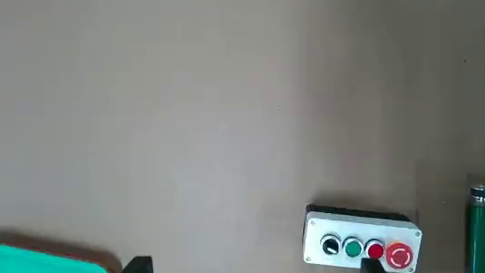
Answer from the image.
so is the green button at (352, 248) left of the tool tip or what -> nope
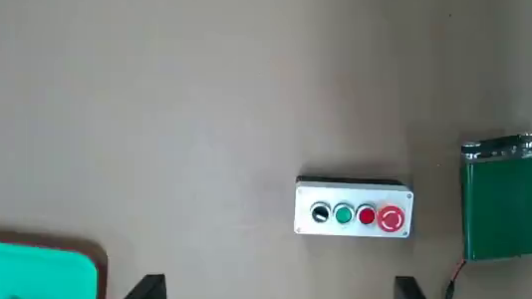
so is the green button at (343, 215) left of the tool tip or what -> nope
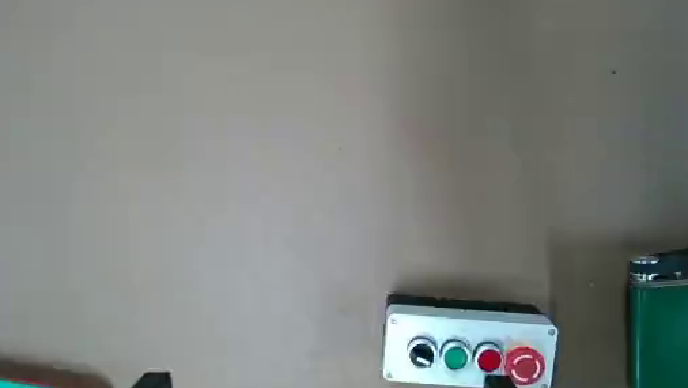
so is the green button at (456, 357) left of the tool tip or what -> nope
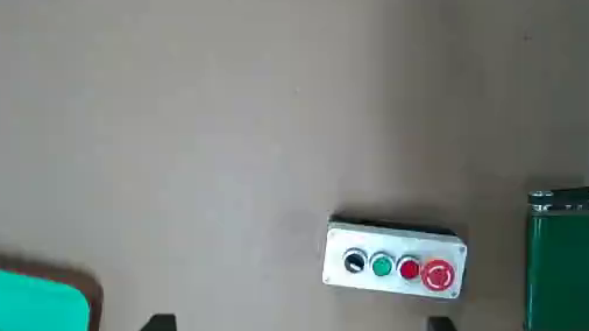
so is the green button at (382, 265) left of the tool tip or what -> nope
